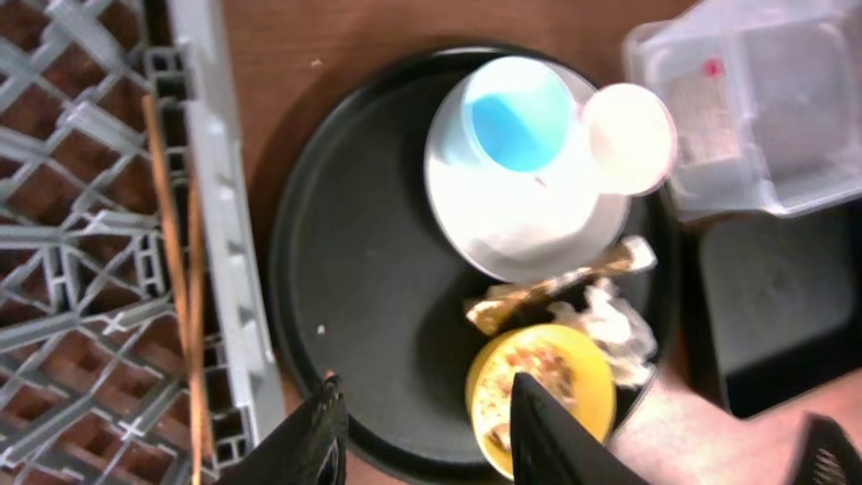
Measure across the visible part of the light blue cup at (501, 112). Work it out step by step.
Physical span ≈ 9.7 cm
Edges: (442, 106), (571, 120)
Apparent span = √((571 − 442)² + (120 − 106)²) = 130 px
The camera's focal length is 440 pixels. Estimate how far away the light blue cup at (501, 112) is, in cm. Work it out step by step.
Distance = focal length × physical span / apparent span = 440 × 9.7 / 130 = 32.8 cm
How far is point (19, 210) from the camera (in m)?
0.28
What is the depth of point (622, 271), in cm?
37.4
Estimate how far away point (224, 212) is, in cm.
25.5
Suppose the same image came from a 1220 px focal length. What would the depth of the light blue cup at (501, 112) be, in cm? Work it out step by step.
Distance = focal length × physical span / apparent span = 1220 × 9.7 / 130 = 91.0 cm
